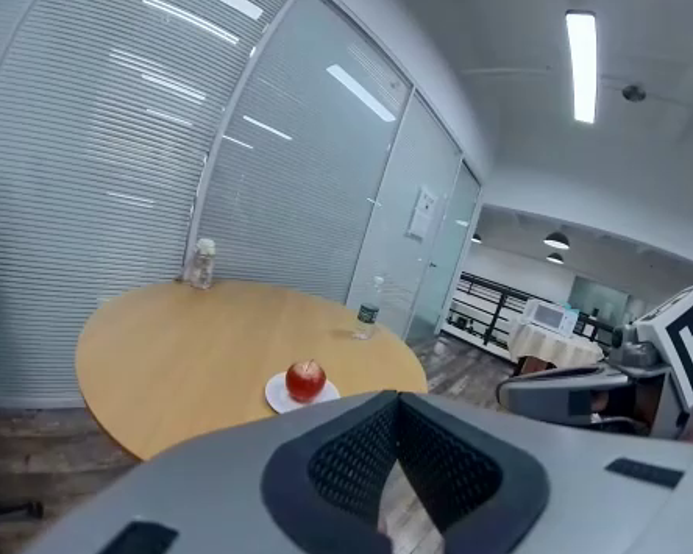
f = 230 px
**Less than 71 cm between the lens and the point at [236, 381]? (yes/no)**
Yes

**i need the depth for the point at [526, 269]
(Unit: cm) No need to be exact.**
About 427 cm from the camera.

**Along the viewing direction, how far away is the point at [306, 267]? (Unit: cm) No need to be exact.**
Around 143 cm.

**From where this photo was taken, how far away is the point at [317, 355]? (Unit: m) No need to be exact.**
It's roughly 0.64 m from the lens.

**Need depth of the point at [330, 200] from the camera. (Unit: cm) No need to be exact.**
Roughly 139 cm from the viewpoint.

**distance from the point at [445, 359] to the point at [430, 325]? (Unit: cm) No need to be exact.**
About 66 cm apart.

